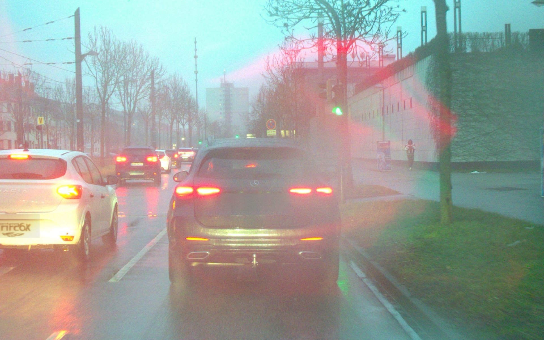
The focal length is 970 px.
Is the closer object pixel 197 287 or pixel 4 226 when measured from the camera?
pixel 197 287

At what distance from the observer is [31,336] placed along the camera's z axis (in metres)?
11.7

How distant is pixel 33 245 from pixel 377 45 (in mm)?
17198

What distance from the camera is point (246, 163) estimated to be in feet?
31.4

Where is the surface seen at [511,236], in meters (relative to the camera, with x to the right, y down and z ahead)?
(3.31, 0.95, 13.32)

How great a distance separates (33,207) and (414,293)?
4.85 metres

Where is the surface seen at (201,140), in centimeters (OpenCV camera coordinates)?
(-68, -25, 956)

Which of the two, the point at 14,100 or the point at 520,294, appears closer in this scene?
the point at 520,294

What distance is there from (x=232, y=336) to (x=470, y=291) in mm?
2317

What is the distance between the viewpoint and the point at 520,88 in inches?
1893

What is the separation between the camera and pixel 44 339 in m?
11.7

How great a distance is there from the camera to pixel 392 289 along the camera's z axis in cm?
952

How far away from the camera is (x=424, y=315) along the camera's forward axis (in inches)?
339

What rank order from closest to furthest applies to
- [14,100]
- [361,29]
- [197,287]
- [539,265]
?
[197,287] < [539,265] < [361,29] < [14,100]

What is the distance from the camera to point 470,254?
1202cm

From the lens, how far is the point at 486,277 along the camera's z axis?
10009 mm

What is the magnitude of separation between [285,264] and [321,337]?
78 cm

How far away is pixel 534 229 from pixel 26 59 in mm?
41245

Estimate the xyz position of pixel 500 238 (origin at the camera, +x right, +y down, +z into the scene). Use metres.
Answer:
(3.14, 0.98, 13.23)

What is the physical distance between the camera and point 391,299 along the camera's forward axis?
9480 millimetres

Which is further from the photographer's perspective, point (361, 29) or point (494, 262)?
point (361, 29)

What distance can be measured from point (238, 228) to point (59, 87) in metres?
43.9

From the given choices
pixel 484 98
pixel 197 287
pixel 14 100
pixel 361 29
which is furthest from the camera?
pixel 14 100
